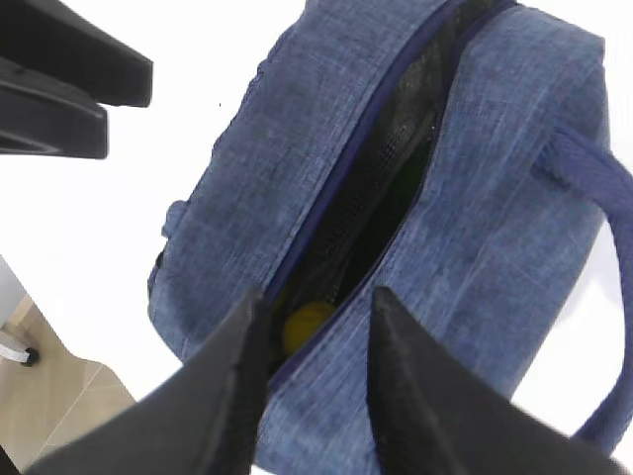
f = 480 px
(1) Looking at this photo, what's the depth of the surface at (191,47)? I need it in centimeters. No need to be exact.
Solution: 50 cm
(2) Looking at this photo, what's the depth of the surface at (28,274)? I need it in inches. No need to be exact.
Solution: 21 in
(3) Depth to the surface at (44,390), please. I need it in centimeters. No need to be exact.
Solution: 139 cm
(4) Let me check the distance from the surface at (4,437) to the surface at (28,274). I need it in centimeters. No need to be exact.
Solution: 123 cm
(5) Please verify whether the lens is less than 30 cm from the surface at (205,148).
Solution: no
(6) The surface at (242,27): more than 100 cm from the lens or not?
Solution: no
